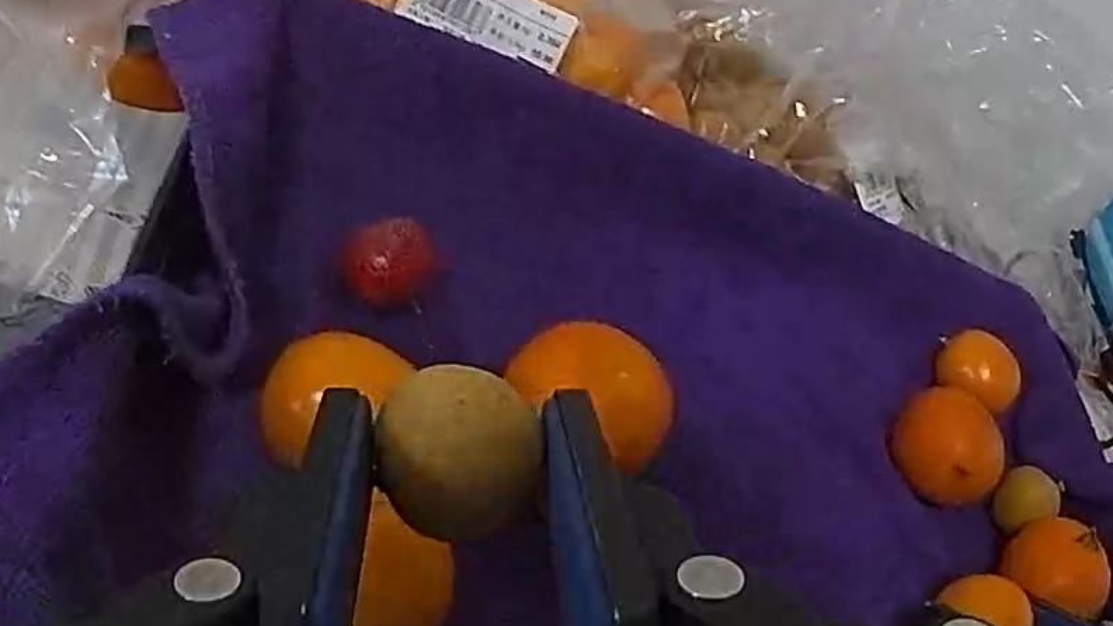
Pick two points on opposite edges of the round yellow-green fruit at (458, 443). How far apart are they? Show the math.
True span: about 2.3 cm
Opposite edges: (458, 365), (458, 543)
Span in the image = 543 - 365 = 178 px
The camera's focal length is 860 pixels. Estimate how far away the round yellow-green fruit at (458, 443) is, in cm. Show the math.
Distance from the camera = focal length * true span / span in the image = 860 * 2.3 / 178 = 11.1 cm
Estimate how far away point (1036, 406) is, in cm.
27.8
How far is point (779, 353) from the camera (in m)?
0.261
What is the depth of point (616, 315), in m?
0.242
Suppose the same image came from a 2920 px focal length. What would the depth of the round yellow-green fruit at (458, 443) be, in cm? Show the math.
Distance from the camera = focal length * true span / span in the image = 2920 * 2.3 / 178 = 37.7 cm
